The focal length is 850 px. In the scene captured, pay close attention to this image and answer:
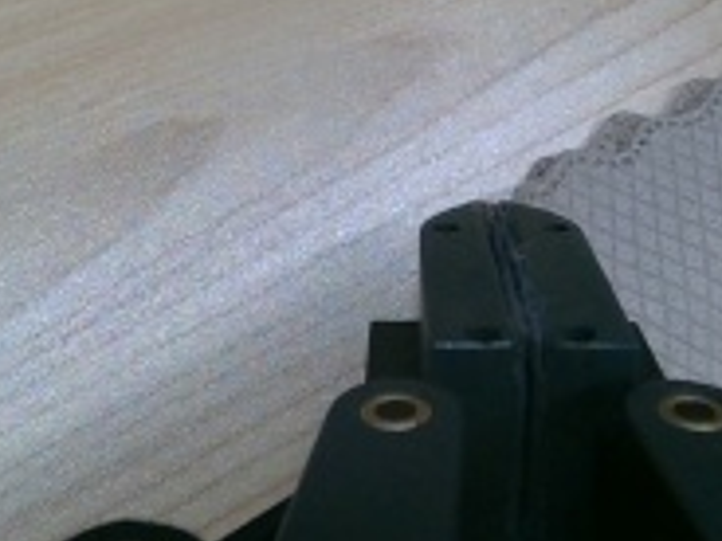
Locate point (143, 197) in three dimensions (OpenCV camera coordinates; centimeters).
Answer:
(-2.9, -1.0, 11.4)

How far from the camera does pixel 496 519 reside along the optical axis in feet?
0.250

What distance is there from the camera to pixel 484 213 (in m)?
0.107

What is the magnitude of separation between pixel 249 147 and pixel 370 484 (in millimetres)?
66

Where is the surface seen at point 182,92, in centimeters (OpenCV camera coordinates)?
(-2.5, -2.5, 12.0)

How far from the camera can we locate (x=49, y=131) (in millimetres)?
116

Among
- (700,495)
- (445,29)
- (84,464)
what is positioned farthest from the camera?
(445,29)

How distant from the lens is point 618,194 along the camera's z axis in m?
0.101

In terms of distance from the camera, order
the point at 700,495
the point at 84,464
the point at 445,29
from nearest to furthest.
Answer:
the point at 700,495 < the point at 84,464 < the point at 445,29

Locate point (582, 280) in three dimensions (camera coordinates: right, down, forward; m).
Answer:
(0.022, 0.001, 0.083)

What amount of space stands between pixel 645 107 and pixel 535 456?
69mm

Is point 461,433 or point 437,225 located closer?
point 461,433

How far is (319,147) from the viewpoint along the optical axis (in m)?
0.120

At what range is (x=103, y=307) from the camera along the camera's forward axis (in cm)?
10.9

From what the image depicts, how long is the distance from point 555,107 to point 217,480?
0.071 meters

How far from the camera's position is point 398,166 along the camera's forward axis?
120mm

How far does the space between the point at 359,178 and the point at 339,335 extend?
2.3cm

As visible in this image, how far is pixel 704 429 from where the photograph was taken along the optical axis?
0.219ft

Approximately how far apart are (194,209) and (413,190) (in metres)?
0.030

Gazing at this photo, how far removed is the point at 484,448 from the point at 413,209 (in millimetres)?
49

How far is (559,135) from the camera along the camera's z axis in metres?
0.124

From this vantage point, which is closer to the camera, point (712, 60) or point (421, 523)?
point (421, 523)

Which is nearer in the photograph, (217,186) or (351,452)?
(351,452)
